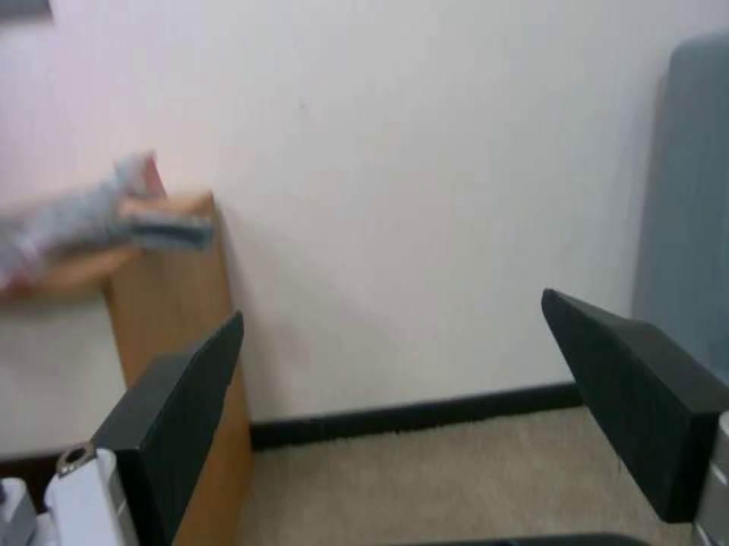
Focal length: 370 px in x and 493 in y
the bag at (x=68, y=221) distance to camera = 15 inches
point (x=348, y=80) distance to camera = 26 inches
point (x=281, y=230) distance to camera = 28 inches
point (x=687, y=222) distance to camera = 25 inches
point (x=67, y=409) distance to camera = 16 inches
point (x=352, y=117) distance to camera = 26 inches
